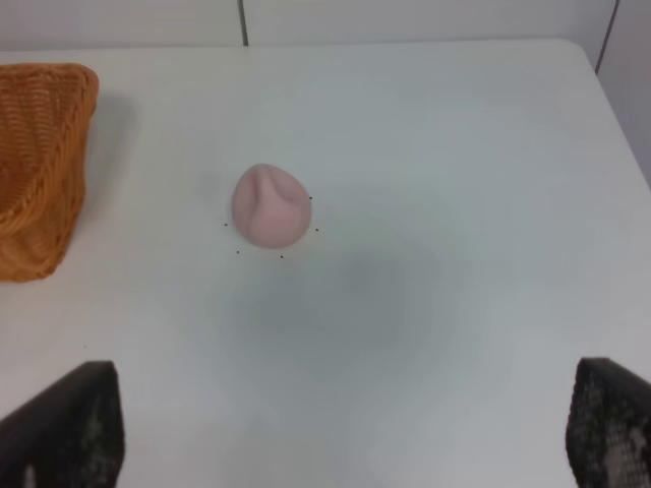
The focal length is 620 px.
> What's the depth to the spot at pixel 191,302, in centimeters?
45.3 centimeters
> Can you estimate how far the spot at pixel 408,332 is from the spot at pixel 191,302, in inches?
6.2 inches
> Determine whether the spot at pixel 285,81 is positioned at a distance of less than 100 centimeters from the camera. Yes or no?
Yes
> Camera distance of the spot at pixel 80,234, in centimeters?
49.8 centimeters
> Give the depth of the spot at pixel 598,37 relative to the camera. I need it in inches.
27.5 inches
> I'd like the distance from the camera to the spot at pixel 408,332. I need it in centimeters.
43.7 centimeters
